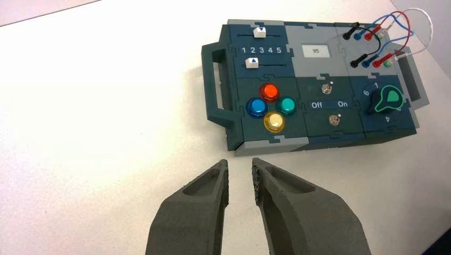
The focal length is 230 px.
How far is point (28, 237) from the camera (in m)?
0.325
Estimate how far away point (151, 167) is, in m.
0.379
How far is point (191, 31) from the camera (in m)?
0.456
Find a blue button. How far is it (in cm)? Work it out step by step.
Pixel: (256, 105)
Edges: (246, 108), (267, 108)
Size in pixels = 267 − 246 = 21 px
Real size ≈ 3.0 cm
Depth = focal length × real size ÷ size in pixels = 230 × 3.0 ÷ 21 = 32.9 cm
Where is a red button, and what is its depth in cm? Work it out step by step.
Pixel: (269, 94)
Edges: (267, 83), (271, 102)
Size in pixels = √((271 − 267)² + (102 − 83)²) = 19 px
Real size ≈ 3.0 cm
Depth = focal length × real size ÷ size in pixels = 230 × 3.0 ÷ 19 = 36.3 cm
